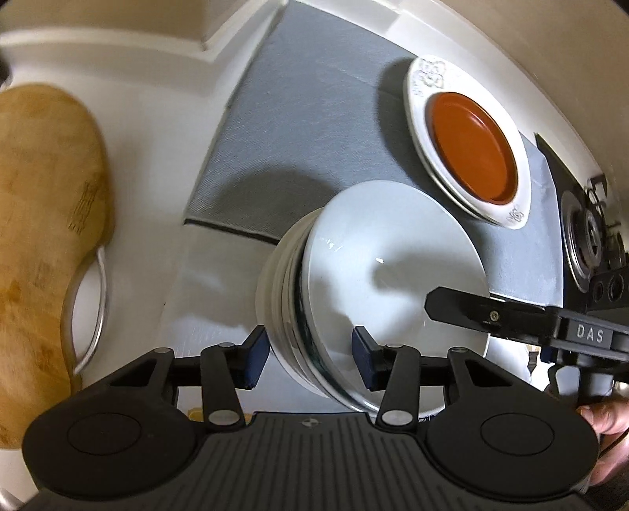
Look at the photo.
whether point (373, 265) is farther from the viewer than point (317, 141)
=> No
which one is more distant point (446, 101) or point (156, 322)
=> point (446, 101)
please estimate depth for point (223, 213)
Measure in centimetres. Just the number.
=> 20.9
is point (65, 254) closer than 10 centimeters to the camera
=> No
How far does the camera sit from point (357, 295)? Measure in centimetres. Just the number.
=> 16.8
